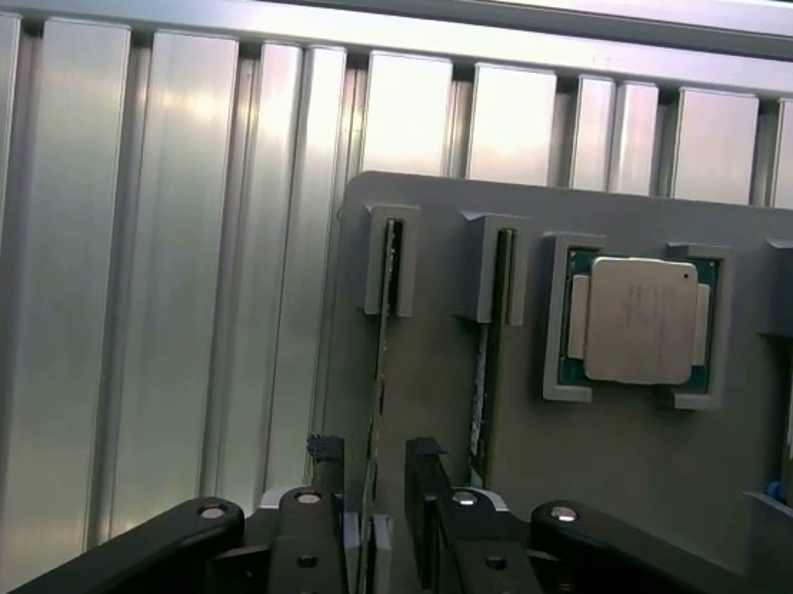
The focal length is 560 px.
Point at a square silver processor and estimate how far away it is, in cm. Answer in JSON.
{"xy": [640, 336], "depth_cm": 19.2}
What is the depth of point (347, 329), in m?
0.205
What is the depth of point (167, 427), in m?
0.206
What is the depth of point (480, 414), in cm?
18.9
